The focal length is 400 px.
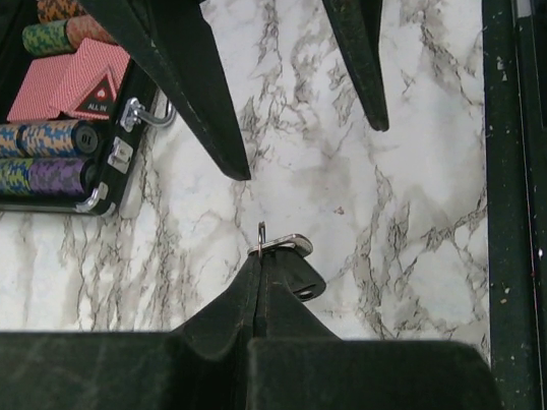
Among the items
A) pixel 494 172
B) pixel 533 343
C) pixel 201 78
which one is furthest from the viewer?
pixel 494 172

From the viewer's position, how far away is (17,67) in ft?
1.632

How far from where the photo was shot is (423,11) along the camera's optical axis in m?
0.370

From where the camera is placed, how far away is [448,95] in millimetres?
329

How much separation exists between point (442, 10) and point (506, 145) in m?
0.149

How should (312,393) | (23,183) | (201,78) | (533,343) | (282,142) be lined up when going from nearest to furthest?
(312,393), (201,78), (533,343), (282,142), (23,183)

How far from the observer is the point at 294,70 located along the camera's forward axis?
39.2 cm

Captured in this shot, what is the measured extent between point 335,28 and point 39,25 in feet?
1.670

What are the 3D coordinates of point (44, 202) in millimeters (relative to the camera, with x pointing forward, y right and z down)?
(384, -220, -2)

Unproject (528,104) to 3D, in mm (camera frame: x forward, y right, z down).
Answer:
(305, 197, -78)

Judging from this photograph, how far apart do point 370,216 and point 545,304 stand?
0.425 ft

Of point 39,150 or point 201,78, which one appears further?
point 39,150

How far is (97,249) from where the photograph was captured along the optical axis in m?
0.385

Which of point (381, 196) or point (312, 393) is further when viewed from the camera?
point (381, 196)

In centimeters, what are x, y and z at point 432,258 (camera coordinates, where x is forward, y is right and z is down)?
(28.3, 11.5, 3.9)

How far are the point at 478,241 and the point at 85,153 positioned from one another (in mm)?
367

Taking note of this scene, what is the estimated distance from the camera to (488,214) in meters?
0.285

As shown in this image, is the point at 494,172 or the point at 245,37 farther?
the point at 245,37

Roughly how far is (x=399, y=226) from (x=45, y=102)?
1.350 ft

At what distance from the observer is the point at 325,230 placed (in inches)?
12.49

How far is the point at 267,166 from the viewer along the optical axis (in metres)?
0.359

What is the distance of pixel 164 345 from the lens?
0.122ft

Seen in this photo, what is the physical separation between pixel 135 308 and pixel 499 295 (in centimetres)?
28.7
